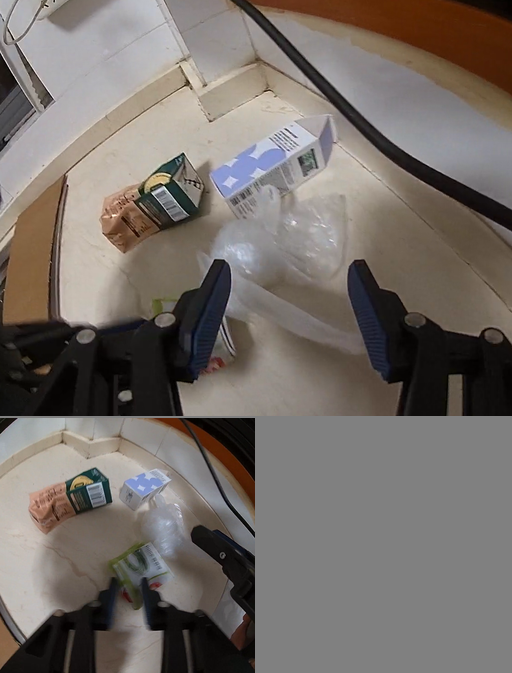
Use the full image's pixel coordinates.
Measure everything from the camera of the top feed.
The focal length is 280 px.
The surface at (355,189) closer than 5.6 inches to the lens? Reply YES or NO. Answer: NO
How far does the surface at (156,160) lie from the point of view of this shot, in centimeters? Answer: 33.5 centimeters
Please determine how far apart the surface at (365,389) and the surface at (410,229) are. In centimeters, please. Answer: 11.5 centimeters
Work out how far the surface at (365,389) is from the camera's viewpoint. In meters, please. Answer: 0.135 meters
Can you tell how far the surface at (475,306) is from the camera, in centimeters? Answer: 13.1 centimeters
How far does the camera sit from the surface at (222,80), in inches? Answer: 12.5 inches
